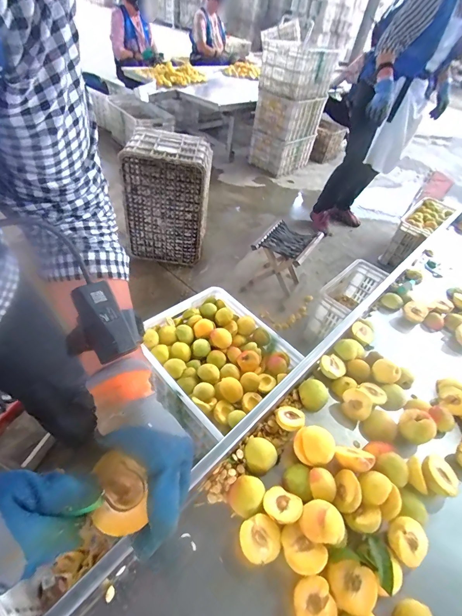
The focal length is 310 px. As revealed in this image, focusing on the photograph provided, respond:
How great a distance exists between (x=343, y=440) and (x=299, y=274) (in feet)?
3.25

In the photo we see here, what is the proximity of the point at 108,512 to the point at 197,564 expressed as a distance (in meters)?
0.28

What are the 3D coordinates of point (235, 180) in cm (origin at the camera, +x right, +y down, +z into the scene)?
(3.5, -91.9, 220.5)

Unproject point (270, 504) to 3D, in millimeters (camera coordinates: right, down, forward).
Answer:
(62, 309, 482)

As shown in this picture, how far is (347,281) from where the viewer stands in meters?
1.33

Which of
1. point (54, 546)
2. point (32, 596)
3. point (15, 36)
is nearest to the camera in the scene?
point (15, 36)

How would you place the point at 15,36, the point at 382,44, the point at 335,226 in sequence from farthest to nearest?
the point at 335,226 → the point at 382,44 → the point at 15,36

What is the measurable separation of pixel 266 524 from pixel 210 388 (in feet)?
1.17

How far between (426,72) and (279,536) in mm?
1469

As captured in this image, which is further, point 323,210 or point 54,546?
point 323,210

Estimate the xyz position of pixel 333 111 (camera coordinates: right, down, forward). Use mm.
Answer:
(774, -1491, 2323)

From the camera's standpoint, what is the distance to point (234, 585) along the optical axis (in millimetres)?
440

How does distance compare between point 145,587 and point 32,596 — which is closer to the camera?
point 145,587

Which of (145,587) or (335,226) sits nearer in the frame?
(145,587)

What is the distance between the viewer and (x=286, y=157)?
6.802ft

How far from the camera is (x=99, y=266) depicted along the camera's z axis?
30.4 cm

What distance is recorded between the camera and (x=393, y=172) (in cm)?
236.0

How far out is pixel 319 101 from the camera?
1912 millimetres

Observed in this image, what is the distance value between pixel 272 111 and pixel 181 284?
1.26 metres

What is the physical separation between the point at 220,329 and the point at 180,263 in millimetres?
669

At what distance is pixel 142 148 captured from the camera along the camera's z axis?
1180mm

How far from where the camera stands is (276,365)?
871 millimetres

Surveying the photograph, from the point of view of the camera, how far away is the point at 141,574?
0.44 metres
